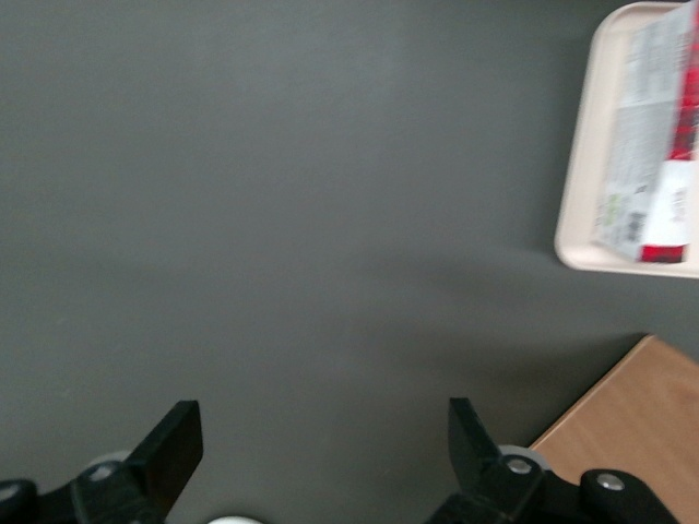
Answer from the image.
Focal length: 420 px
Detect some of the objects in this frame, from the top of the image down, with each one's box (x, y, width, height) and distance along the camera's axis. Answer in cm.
white plastic tray: [555, 2, 144, 276]; 42.0 cm
brown wooden board: [532, 335, 167, 188]; 43.5 cm

